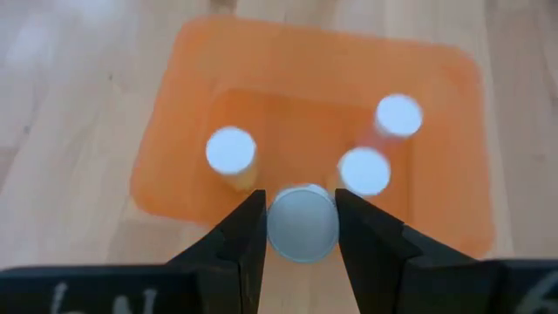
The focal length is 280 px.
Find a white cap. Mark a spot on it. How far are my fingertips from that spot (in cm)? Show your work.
Where the fingertips would meet: at (305, 206), depth ≈ 10.9 cm
White cap: at (302, 218), depth ≈ 9.7 cm
Forward = object depth − fingertip depth = 9.7 − 10.9 = -1.2 cm
Right of the fingertips ≈ -0.2 cm
Down from the fingertips ≈ 0.2 cm
Distance = √(forward² + right² + down²) = √((-1.2)² + (-0.2)² + 0.2²) = 1.2 cm
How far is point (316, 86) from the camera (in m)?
0.243
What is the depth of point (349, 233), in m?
0.090
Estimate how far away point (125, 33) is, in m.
0.259
